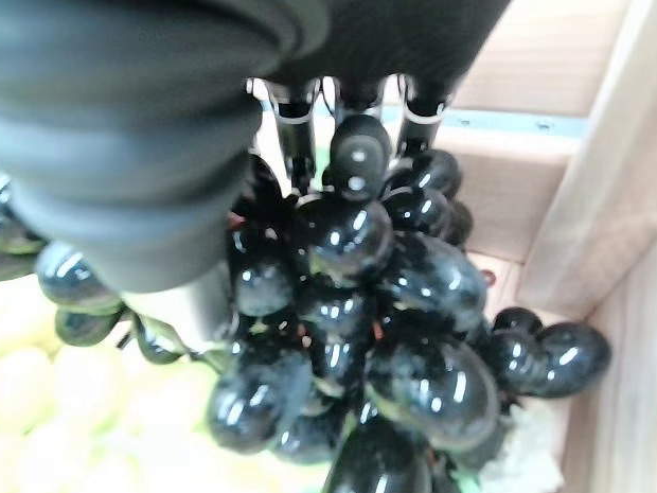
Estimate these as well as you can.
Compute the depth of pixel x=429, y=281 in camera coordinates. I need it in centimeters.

8.2

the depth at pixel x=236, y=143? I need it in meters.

0.053

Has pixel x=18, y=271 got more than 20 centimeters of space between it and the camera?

no

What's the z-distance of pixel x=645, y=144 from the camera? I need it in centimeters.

11.2

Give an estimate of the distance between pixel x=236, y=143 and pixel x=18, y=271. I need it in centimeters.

8.3

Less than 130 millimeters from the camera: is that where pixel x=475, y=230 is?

no

